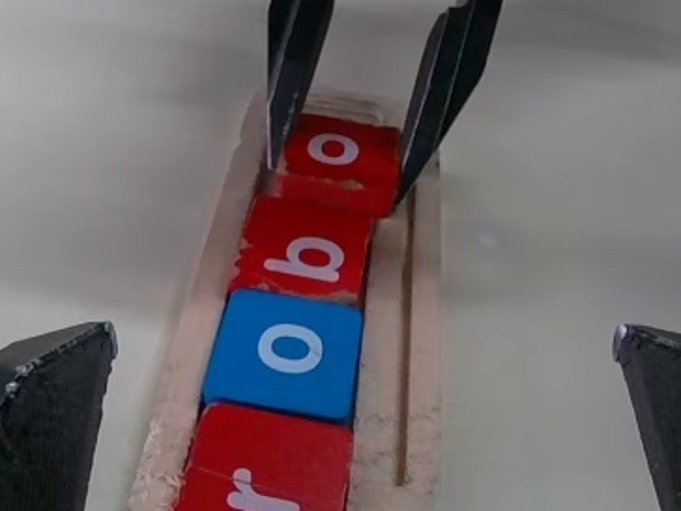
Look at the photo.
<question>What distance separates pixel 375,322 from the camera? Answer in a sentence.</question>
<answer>Pixel 375,322 has a depth from the camera of 18 cm.</answer>
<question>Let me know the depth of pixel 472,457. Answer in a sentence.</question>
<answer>From the look of it, pixel 472,457 is 16 cm from the camera.</answer>
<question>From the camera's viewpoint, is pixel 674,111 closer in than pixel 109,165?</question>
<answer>no</answer>
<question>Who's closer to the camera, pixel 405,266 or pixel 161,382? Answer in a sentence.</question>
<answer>Looking at pixel 405,266 and pixel 161,382, the camera sits closer to pixel 161,382.</answer>
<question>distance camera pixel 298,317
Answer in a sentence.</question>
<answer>The camera depth at pixel 298,317 is 17 cm.</answer>
